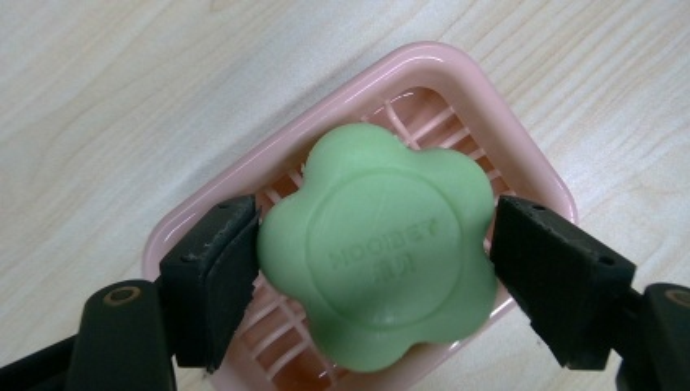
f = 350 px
Question: camera to the green flower-shaped soap seen at (383, 251) distance pls
Answer: The range from the camera to the green flower-shaped soap seen at (383, 251) is 75 millimeters.

Question: Between the pink slatted soap dish seen at (456, 69) and the point at (28, 137), which is nearer the lens?
Answer: Out of the point at (28, 137) and the pink slatted soap dish seen at (456, 69), closest to the camera is the pink slatted soap dish seen at (456, 69).

Question: Distance of the point at (4, 165) from the lens?
Answer: The z-distance from the camera to the point at (4, 165) is 136 millimeters.

Question: Where along the depth axis is the point at (588, 168), counting from the camera?
Answer: Relative to the camera, the point at (588, 168) sits at a depth of 141 millimeters.

Question: In terms of distance from the camera, does the point at (607, 289) exceed the point at (664, 28)? (Y/N)
Answer: N

Question: camera to the point at (401, 191) distance pls
Answer: The camera is separated from the point at (401, 191) by 76 millimeters.

